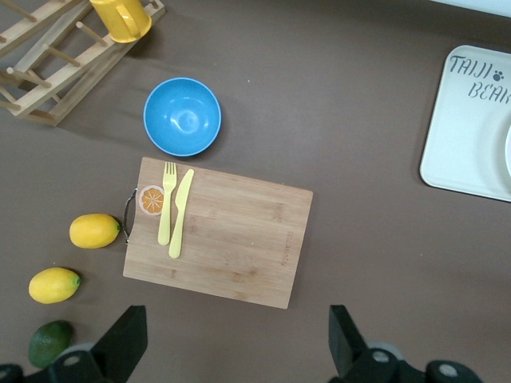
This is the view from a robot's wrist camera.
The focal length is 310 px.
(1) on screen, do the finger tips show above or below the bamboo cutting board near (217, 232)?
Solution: below
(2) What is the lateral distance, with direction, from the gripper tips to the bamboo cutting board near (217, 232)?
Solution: 0.068 m left
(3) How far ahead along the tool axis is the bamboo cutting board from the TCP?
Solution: 0.426 m
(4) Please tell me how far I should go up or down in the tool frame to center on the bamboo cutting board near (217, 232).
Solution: 0.048 m down
